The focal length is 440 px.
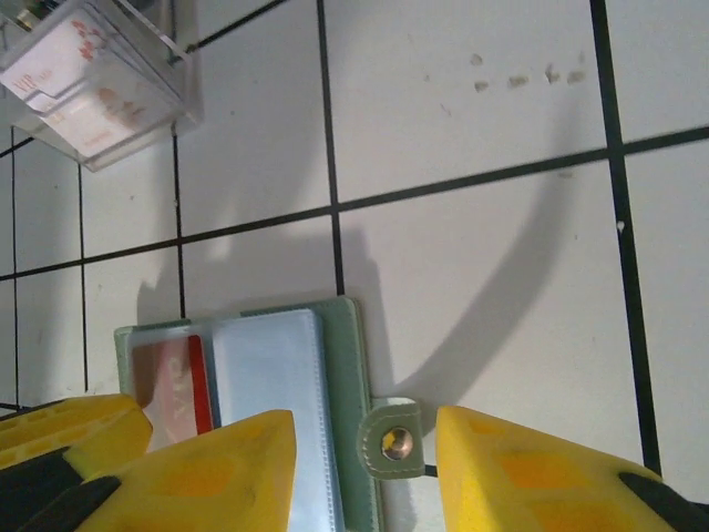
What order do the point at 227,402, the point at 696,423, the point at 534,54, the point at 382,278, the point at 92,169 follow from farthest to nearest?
the point at 92,169 → the point at 227,402 → the point at 382,278 → the point at 534,54 → the point at 696,423

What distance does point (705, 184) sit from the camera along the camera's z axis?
0.116 m

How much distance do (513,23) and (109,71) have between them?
0.183 metres

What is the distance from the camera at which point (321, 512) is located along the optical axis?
168 millimetres

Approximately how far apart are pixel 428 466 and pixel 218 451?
0.105 meters

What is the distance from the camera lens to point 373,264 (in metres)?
0.169

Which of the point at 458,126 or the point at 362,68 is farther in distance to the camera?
the point at 362,68

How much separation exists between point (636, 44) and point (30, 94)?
27.9 centimetres

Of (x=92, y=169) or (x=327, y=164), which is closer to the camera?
(x=327, y=164)

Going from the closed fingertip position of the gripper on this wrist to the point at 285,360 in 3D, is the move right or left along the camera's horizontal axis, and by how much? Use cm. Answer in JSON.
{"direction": "left", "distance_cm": 3.0}

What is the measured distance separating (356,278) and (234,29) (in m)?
0.141

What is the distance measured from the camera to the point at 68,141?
0.256 meters

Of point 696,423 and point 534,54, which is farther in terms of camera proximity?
point 534,54

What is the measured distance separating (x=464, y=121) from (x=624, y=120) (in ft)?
0.158

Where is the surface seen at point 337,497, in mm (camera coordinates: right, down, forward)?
(-6, 86, 166)

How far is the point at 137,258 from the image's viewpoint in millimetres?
250

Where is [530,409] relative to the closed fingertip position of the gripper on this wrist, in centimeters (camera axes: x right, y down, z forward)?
(5.4, 1.0, 4.5)

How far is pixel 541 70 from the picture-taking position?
0.138 metres

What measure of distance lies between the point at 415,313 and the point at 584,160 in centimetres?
7.3

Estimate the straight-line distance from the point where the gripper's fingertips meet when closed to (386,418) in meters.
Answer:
0.051

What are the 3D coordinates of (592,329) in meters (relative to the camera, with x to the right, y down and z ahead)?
(0.071, 0.018, 0.129)

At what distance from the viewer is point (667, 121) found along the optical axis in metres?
0.121

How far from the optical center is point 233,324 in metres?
0.193

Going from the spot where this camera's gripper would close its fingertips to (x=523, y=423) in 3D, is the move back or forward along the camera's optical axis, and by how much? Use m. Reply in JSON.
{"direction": "forward", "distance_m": 0.046}

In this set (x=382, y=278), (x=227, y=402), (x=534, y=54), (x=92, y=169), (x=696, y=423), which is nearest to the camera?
(x=696, y=423)

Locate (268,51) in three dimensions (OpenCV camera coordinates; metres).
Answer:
(-0.039, -0.101, 0.200)

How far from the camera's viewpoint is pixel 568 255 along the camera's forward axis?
0.133m
